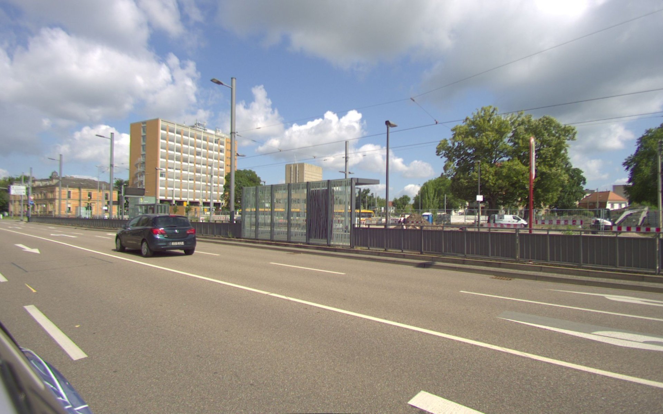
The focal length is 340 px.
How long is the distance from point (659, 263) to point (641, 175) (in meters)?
80.1

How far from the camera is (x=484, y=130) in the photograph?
61208 mm

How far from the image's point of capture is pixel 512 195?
59383mm

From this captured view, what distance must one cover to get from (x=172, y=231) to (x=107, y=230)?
2556 cm

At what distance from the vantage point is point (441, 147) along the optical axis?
214ft

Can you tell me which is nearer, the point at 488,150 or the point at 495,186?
the point at 495,186

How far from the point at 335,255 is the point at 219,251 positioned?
5527 mm

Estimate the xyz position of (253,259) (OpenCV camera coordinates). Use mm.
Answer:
(-2618, 1862, 12378)

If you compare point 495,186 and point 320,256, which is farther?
point 495,186

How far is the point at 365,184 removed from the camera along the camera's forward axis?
13884 millimetres

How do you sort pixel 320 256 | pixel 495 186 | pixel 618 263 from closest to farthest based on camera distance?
1. pixel 618 263
2. pixel 320 256
3. pixel 495 186

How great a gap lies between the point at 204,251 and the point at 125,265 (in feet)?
7.74

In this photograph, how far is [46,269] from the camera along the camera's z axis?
368 inches

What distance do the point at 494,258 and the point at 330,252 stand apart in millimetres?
6055

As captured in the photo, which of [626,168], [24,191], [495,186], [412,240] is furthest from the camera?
[626,168]

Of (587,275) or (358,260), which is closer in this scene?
(587,275)

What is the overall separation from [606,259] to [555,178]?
56.1 m

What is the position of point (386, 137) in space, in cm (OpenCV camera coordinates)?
(219, -242, 1250)

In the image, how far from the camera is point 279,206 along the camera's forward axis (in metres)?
16.0

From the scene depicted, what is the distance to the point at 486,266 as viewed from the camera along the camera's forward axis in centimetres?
988

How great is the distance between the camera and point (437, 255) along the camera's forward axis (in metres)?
11.4

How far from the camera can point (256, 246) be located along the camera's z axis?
16575 mm

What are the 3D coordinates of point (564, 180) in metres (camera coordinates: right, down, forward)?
(37.13, -3.80, 53.75)
